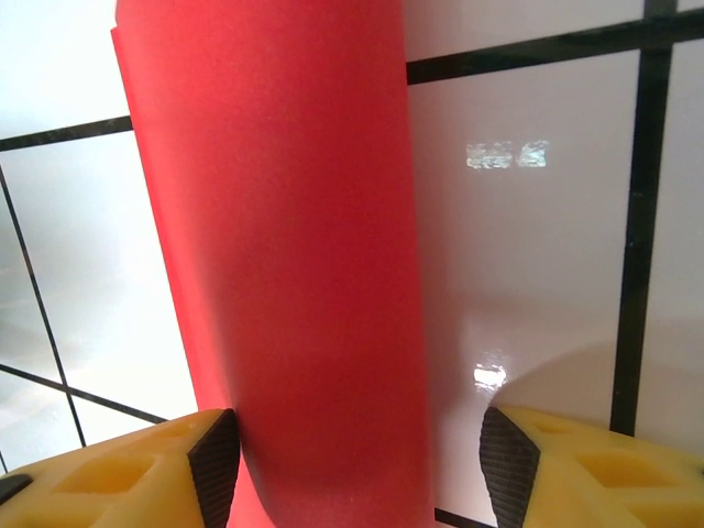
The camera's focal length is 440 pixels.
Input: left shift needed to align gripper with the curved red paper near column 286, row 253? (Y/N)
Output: Y.
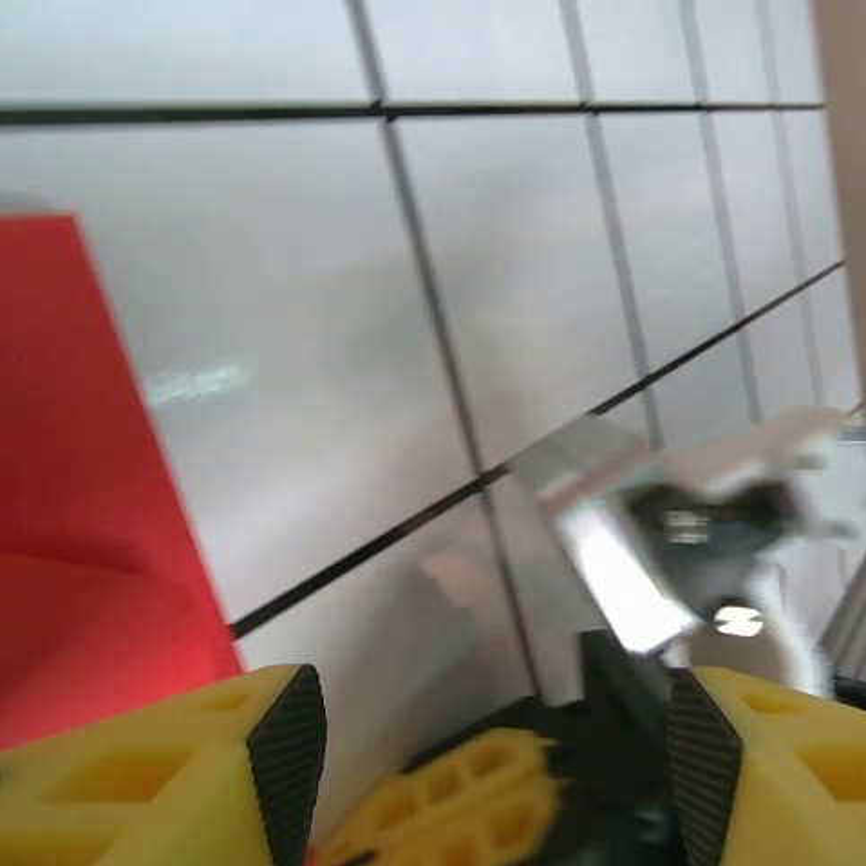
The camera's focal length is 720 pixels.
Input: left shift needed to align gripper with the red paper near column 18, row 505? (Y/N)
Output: Y.
